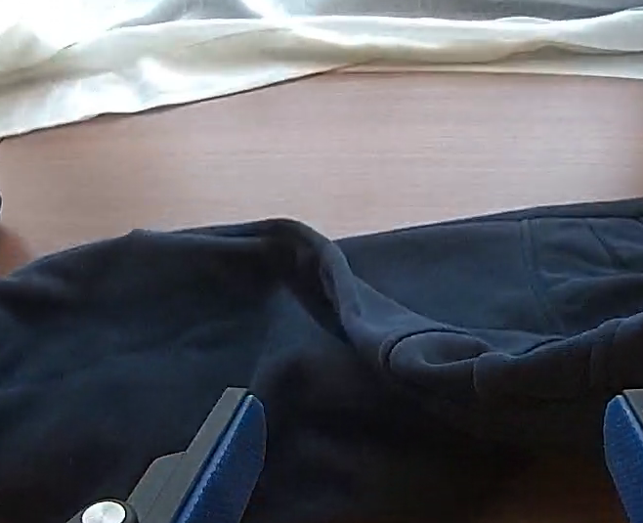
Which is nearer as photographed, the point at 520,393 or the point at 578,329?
the point at 520,393

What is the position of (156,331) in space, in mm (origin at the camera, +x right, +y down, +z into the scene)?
(-76, 32, 268)

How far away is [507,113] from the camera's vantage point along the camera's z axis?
415 mm

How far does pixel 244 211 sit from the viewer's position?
0.37 m

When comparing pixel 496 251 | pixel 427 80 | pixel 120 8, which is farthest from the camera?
pixel 120 8

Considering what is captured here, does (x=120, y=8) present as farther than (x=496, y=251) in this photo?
Yes

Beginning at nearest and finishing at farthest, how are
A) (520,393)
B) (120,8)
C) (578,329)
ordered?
(520,393) < (578,329) < (120,8)

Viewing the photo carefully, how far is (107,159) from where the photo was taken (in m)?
0.43

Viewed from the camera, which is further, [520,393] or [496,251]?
[496,251]

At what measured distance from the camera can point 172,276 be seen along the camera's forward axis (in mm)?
276

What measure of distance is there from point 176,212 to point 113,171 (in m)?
0.08

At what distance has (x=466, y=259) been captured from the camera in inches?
12.10

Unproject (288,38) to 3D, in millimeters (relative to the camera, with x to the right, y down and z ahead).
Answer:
(-32, -187, 484)

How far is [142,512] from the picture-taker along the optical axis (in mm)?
82

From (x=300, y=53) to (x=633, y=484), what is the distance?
457 mm

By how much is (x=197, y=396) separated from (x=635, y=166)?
31.2cm

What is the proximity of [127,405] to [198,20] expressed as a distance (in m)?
0.38

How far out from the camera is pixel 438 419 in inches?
8.95

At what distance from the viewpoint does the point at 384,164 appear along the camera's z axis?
38.8cm

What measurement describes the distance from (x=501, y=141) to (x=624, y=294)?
0.16 m

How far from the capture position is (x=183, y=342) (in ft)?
0.88

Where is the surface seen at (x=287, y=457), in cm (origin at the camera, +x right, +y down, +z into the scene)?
(-1.5, 7.7, 22.9)

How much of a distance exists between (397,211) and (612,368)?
21.7 centimetres
